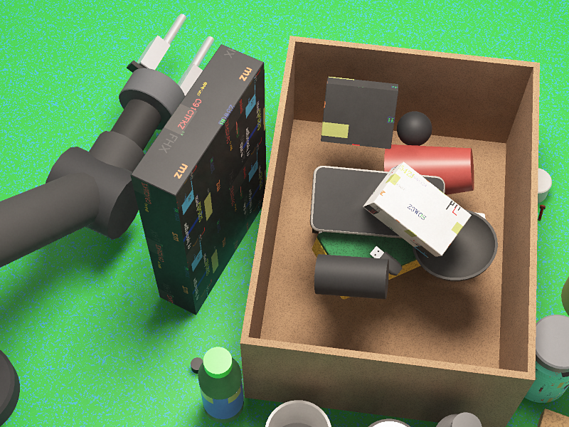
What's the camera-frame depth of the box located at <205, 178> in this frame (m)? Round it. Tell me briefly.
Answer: Approximately 1.1m.
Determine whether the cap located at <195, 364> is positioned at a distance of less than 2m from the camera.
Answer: Yep.
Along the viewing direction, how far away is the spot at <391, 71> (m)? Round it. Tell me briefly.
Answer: Approximately 1.3m.
